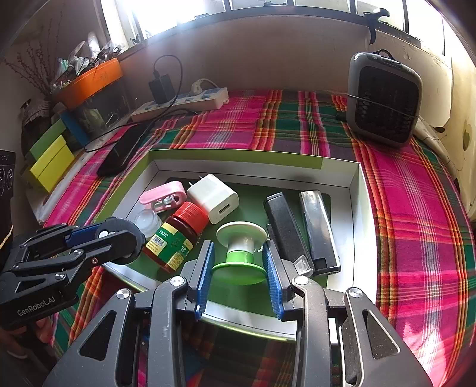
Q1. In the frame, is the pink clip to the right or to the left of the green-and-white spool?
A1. Left.

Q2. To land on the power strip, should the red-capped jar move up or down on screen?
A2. Up.

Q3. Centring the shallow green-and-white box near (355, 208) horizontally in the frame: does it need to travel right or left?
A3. Left.

